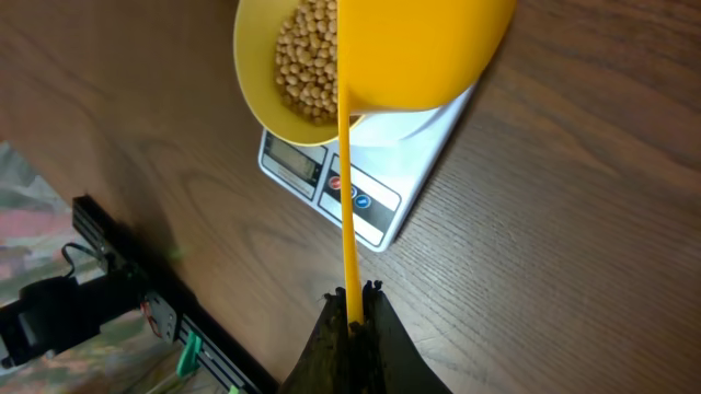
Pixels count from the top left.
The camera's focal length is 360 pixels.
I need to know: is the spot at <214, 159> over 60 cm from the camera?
No
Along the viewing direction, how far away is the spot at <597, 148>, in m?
0.214 m
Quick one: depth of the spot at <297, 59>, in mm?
250 mm
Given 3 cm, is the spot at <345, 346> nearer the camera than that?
No
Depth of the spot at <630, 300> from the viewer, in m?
0.223 m
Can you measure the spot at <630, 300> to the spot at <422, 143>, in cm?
16.5 cm
